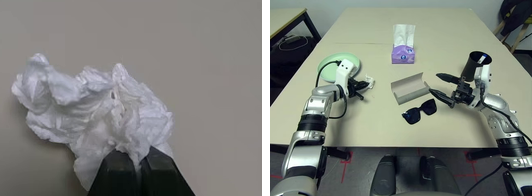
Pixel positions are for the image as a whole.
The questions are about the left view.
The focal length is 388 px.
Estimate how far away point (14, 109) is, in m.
0.159
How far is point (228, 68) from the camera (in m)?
0.169
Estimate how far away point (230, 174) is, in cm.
14.6
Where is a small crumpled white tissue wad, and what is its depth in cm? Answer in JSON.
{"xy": [94, 112], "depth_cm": 12.1}
